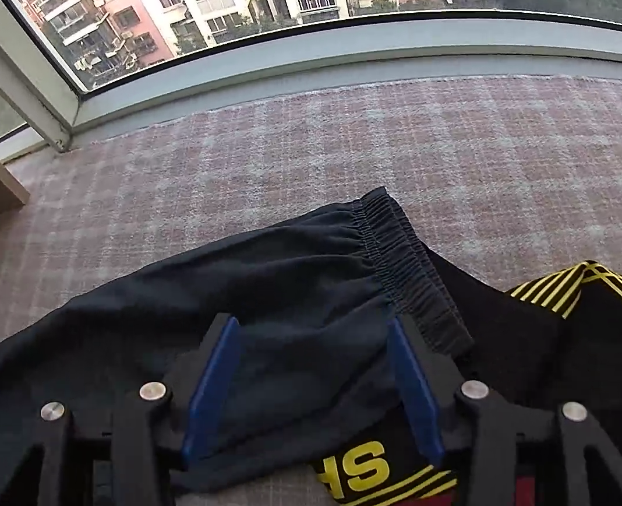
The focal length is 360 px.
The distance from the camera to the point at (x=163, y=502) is 0.05m.
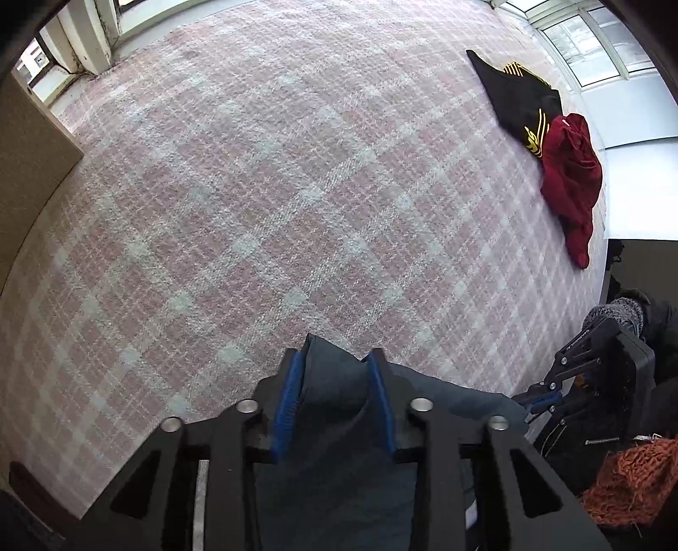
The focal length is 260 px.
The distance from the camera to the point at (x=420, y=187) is 0.16m.
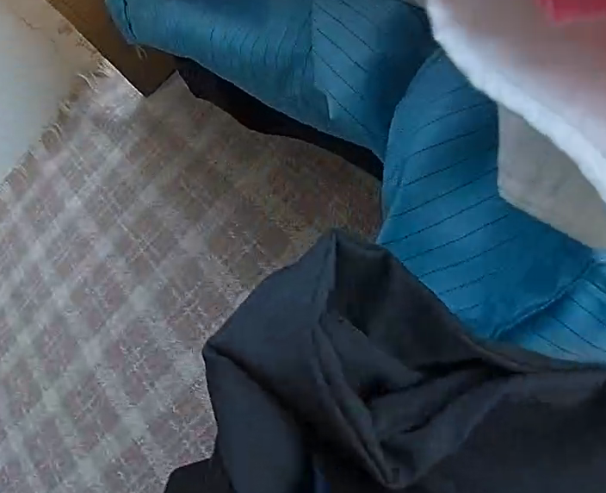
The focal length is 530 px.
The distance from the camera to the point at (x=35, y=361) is 0.27m.
